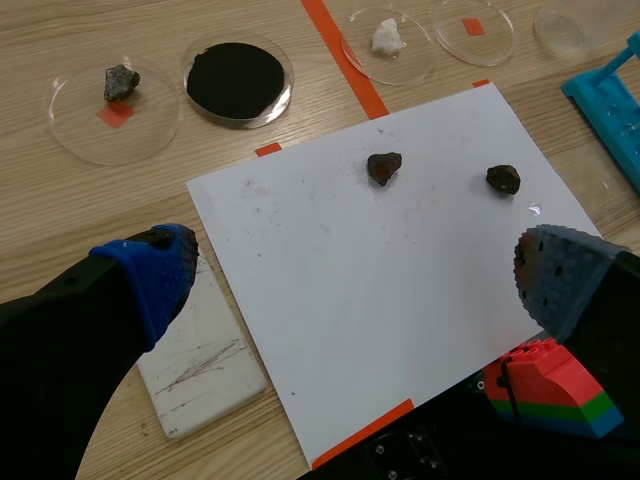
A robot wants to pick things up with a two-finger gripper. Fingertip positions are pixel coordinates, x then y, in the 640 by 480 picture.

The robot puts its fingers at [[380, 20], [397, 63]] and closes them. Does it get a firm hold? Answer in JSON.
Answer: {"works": true}

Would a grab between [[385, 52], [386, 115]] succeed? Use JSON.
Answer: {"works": false, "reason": "finger_hits_object"}

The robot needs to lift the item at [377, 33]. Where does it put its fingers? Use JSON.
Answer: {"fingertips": [[361, 32], [411, 54]]}

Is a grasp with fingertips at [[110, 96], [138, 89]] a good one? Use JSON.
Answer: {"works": false, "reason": "too_narrow"}

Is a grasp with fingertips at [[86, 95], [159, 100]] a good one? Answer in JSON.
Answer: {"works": true}

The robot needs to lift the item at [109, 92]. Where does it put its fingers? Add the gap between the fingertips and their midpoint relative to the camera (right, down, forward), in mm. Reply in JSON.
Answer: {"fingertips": [[90, 101], [157, 85]], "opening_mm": 48, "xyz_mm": [-146, -113, 287]}

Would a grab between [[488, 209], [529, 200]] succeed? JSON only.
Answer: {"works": false, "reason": "slips"}

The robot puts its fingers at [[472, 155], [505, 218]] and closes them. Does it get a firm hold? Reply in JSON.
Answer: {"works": false, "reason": "slips"}

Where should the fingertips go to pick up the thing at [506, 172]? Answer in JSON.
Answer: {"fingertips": [[485, 152], [516, 215]]}

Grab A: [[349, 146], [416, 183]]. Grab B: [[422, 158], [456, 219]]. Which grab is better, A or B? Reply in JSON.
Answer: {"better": "A", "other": "misses"}

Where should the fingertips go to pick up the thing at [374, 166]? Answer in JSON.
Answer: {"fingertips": [[356, 153], [404, 184]]}

